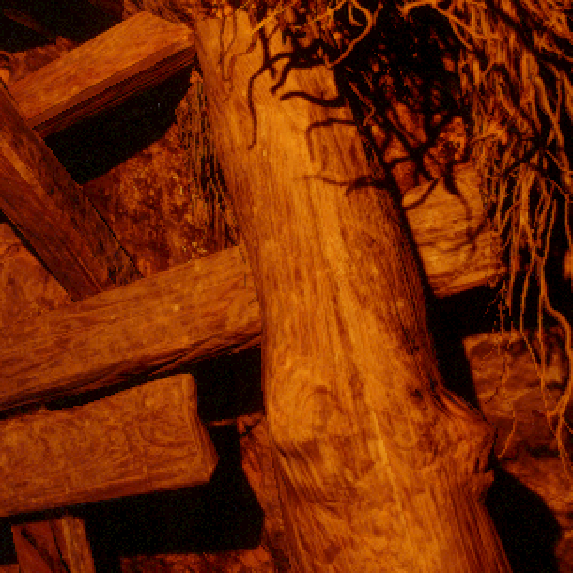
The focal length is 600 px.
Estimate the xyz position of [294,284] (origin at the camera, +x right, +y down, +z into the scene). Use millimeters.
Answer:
(8, -12, 1248)

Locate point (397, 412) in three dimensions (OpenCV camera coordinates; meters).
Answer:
(0.17, 0.20, 1.14)

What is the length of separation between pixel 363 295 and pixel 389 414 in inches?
8.2

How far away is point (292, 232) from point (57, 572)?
3.92 feet

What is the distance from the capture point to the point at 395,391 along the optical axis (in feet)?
3.77

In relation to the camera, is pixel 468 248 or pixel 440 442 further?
pixel 468 248

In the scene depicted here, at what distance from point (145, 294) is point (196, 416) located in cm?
34

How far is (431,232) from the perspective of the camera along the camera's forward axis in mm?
1405

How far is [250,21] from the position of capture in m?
1.24

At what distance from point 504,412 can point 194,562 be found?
3.51ft

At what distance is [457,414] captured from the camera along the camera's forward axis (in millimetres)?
1167

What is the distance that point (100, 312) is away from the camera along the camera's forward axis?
5.51 ft

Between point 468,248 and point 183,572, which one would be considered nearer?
point 468,248

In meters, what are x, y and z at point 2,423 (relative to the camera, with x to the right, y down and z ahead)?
(-0.84, 0.40, 1.76)

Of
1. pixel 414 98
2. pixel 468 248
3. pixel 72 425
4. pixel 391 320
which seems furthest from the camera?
pixel 72 425

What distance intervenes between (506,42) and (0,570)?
2.27 m

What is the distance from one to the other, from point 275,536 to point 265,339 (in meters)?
0.94

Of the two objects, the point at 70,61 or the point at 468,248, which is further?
the point at 70,61

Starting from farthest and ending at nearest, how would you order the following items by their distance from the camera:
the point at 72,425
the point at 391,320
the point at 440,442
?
1. the point at 72,425
2. the point at 391,320
3. the point at 440,442

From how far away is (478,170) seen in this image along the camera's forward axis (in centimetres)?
117

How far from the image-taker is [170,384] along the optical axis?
1.58m

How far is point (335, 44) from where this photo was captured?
1.42 m

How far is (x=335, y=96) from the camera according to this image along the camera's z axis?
131 cm
